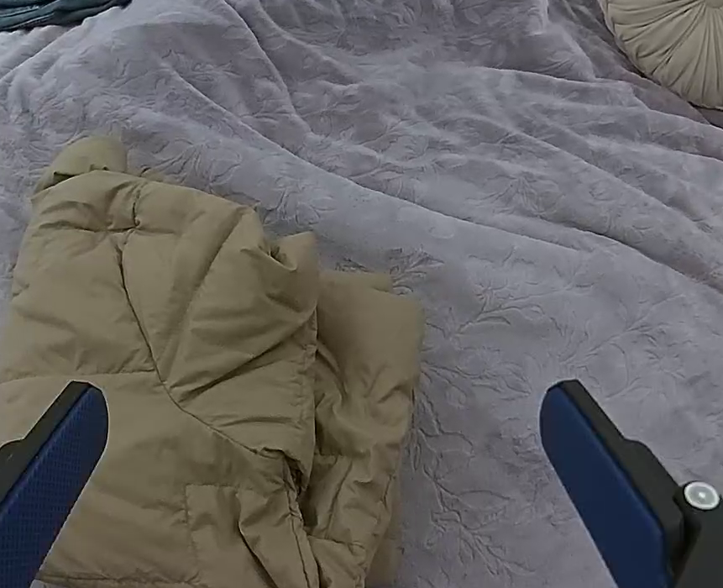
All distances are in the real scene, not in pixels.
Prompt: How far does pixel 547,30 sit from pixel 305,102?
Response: 14.6in

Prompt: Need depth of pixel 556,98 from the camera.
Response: 24.0in

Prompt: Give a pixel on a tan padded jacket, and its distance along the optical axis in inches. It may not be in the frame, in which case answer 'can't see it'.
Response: 201,382, 11.4in

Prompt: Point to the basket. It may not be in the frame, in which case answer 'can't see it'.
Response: can't see it

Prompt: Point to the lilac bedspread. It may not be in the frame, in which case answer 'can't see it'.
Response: 504,189

